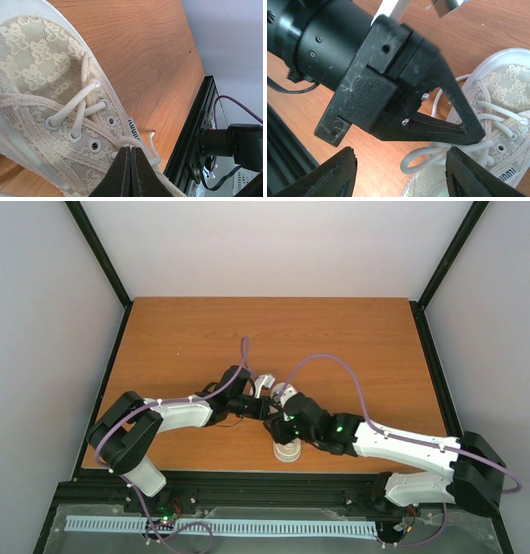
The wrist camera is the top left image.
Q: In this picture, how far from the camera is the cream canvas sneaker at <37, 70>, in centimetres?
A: I'd estimate 10.8 cm.
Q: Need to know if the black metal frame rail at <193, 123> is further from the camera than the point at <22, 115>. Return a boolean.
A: true
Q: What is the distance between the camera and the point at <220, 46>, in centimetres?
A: The depth is 54.8 cm.
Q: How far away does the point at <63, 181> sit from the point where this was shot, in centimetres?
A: That's 9.9 cm.
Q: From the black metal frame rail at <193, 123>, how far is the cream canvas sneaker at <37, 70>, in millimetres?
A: My estimate is 370 mm.
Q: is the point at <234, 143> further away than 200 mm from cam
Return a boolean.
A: true
